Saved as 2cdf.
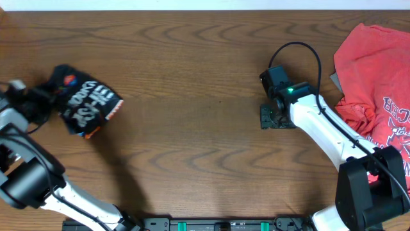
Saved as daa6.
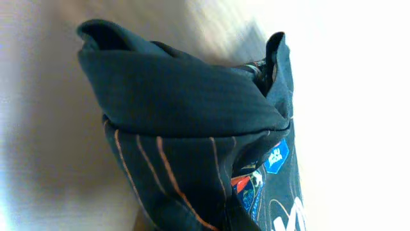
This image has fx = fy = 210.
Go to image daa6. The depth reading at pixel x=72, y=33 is 4 inches.
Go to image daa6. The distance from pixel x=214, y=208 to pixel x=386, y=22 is 16 inches.
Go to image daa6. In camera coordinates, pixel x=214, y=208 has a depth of 3 inches.
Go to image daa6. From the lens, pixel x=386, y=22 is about 12 inches away.
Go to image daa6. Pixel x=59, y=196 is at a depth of 4 inches.
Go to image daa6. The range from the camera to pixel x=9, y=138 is 3 inches.
